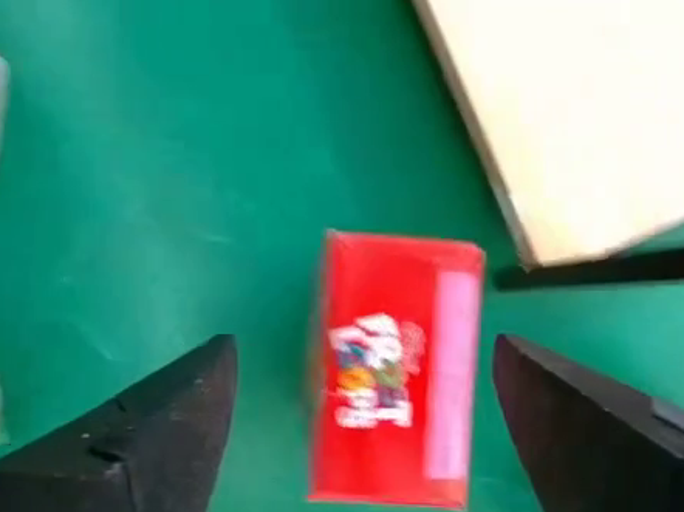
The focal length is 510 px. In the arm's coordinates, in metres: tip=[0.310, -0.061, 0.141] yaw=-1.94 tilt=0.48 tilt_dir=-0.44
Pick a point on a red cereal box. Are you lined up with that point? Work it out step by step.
Red cereal box: at (396, 365)
Spot straight below the gripper: (367, 356)
Offset right in the image ≈ 0.007 m
Offset up in the image ≈ -0.002 m
Image right, in the arm's axes = (cos(yaw), sin(yaw)) = (cos(-1.94), sin(-1.94)) = (-0.361, -0.933)
Image up, in the arm's axes = (-sin(yaw), cos(yaw)) = (0.933, -0.361)
Move = offset right × image right + offset up × image up = 0.007 × (-0.361, -0.933) + (-0.002) × (0.933, -0.361) = (-0.004, -0.006) m
New position = tip + move = (0.310, -0.061) + (-0.004, -0.006) = (0.306, -0.067) m
Length of the move = √((-0.004)² + (-0.006)²) = 0.007 m
Lined up (within 0.02 m)? 0.007 < 0.02, so yes
